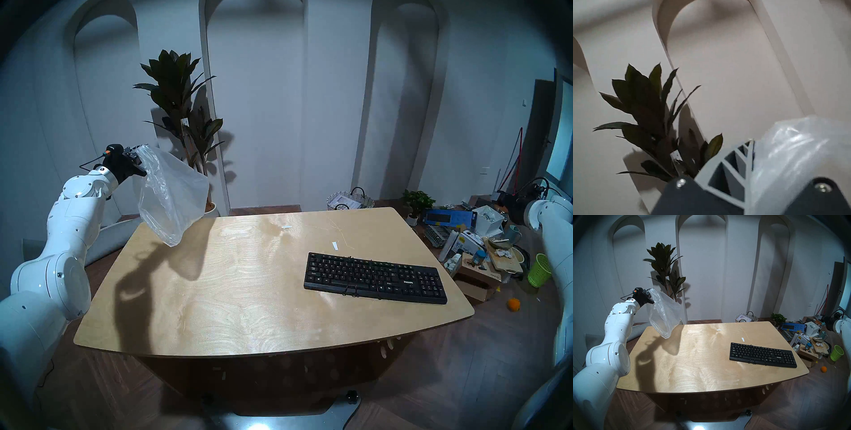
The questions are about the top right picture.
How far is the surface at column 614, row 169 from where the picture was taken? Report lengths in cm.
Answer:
146 cm
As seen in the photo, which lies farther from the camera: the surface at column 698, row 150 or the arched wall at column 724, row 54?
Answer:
The arched wall at column 724, row 54
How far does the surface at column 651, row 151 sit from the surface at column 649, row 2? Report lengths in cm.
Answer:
97 cm
